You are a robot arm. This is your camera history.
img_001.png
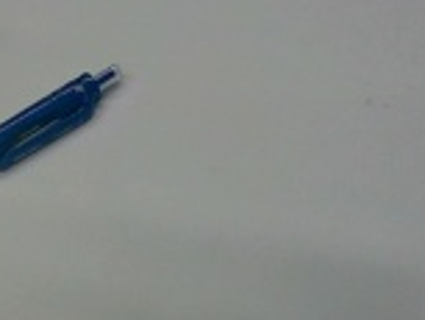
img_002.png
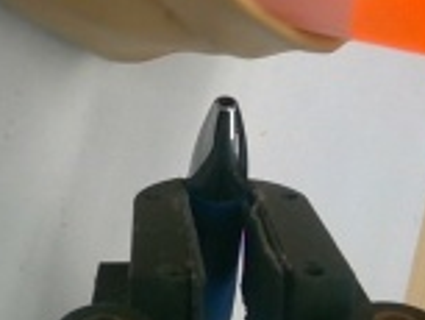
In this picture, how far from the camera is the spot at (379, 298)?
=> about 303 millimetres
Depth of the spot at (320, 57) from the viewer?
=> about 248 millimetres
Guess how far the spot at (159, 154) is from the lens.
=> about 190 millimetres
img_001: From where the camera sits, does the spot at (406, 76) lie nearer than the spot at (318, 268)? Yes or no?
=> no
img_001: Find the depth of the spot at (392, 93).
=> about 219 millimetres
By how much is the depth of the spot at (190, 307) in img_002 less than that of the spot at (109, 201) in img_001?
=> 127 millimetres
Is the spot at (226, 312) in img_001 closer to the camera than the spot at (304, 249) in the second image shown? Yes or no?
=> no
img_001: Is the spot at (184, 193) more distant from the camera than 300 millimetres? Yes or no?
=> no
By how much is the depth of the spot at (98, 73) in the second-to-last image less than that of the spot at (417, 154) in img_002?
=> 90 millimetres
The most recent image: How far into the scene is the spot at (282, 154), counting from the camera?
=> about 236 millimetres
